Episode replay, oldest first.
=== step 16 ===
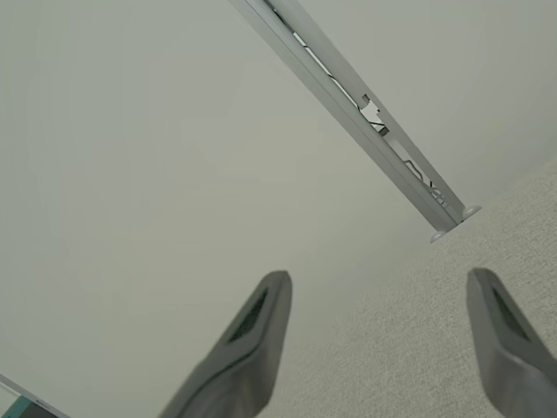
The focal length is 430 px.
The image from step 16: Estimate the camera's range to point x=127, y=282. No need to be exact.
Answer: Around 36 inches.
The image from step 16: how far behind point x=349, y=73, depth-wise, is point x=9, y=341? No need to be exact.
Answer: Point x=9, y=341 is farther by 15 inches.
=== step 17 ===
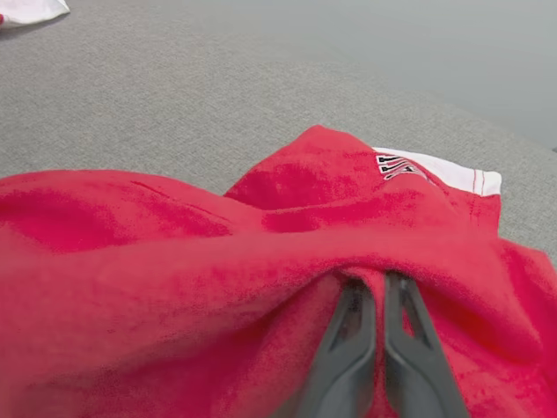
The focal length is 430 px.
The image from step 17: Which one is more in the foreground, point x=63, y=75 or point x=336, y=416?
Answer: Should be point x=336, y=416.
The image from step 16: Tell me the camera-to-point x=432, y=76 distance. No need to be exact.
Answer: Estimated at 25 inches.
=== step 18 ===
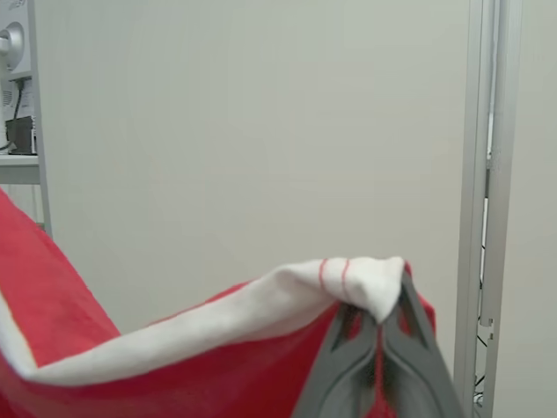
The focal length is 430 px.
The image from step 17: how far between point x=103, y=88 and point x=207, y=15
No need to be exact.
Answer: I get 8 inches.
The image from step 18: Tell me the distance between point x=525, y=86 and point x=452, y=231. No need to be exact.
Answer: I get 9 inches.
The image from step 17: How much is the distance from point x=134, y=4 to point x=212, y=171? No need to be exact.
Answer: Roughly 12 inches.
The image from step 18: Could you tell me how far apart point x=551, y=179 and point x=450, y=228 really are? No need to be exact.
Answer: Best guess: 6 inches.
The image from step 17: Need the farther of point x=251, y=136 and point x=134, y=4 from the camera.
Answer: Point x=134, y=4 is the farther one.
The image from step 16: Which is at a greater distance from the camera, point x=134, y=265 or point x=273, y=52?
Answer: Point x=134, y=265, by depth.
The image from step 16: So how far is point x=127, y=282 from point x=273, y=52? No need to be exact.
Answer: Just about 21 inches.
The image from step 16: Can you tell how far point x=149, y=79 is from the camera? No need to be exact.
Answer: 29 inches or so.
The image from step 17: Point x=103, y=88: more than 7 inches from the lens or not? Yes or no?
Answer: yes
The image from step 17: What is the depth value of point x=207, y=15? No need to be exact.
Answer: I'd estimate 19 inches.
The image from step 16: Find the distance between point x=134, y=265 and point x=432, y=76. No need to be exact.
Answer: Just about 25 inches.
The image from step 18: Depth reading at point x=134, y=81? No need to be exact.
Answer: Point x=134, y=81 sits about 40 inches away.
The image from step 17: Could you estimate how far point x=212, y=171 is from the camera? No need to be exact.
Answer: It's roughly 10 inches from the lens.
